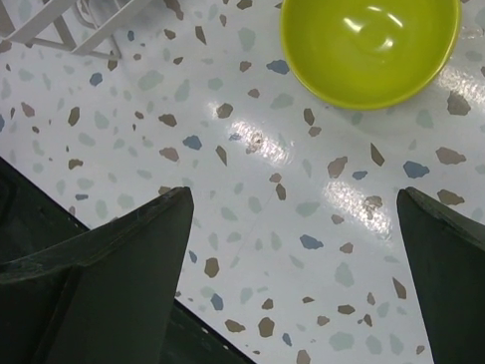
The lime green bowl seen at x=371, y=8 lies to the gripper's right.
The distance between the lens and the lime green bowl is eleven inches.
